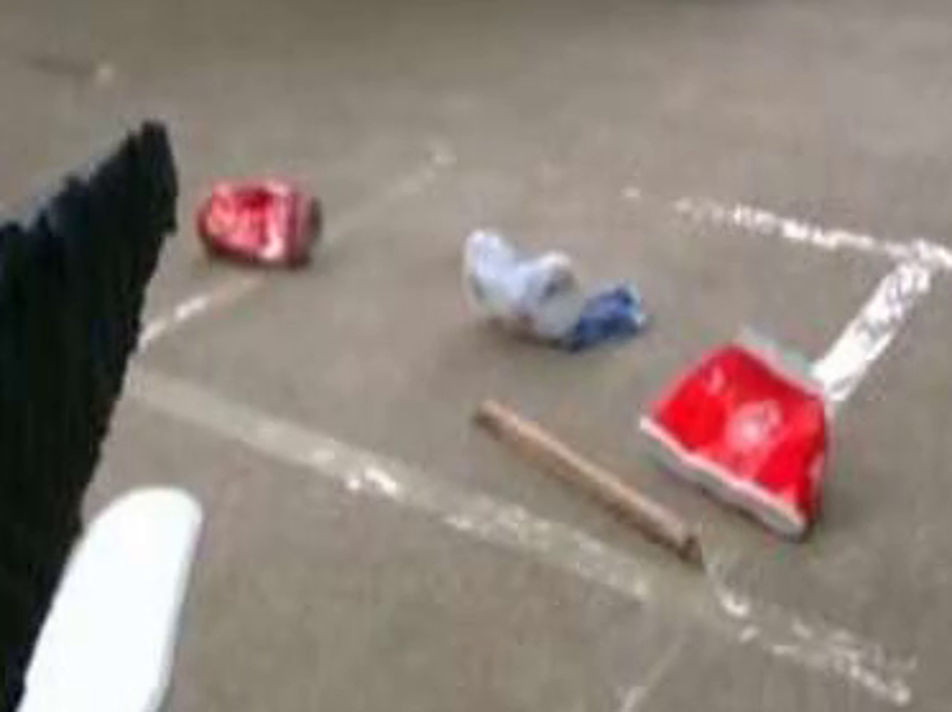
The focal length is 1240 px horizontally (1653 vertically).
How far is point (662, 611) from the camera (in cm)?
87.8
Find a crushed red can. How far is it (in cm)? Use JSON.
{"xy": [736, 427], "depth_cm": 101.0}
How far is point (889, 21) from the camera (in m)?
2.289
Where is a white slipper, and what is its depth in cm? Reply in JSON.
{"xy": [98, 677], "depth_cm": 80.8}
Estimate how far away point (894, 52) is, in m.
2.120
